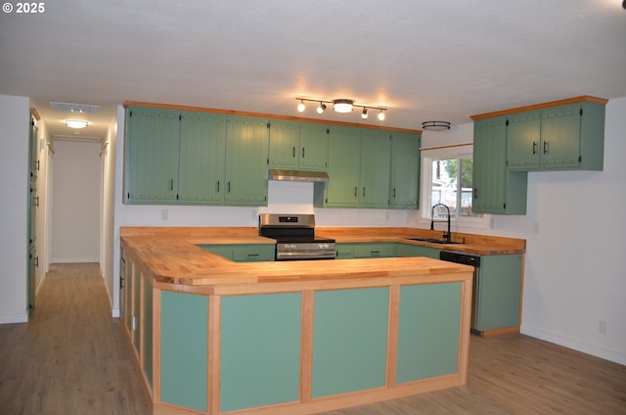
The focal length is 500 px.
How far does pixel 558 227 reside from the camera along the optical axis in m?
5.03

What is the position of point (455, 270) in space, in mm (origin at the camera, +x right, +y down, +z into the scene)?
(1002, 444, 3539)

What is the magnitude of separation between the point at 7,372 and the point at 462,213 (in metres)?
5.07

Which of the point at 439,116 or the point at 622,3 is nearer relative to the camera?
the point at 622,3

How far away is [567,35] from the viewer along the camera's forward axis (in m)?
2.86

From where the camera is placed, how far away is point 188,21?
282cm

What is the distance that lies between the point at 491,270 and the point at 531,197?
920mm

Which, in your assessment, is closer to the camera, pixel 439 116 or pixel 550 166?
pixel 550 166

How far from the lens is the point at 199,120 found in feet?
18.4

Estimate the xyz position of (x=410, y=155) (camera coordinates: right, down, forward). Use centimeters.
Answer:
(133, -71, 685)

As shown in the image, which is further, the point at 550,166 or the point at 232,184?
the point at 232,184

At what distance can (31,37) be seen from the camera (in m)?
3.15

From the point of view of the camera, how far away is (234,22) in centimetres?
282

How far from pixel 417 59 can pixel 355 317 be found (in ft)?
5.85

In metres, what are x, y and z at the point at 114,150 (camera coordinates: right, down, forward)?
(-2.28, -0.66, 5.79)

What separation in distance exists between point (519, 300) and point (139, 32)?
450cm

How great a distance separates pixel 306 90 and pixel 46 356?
3.15 metres

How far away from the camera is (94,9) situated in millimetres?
2674

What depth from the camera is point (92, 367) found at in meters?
3.96

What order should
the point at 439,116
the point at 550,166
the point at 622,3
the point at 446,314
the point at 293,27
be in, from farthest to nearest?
the point at 439,116 > the point at 550,166 > the point at 446,314 > the point at 293,27 > the point at 622,3

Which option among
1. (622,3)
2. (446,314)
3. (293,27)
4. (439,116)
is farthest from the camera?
(439,116)

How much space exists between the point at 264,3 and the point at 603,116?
3578 millimetres

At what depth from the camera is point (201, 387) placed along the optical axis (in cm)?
290
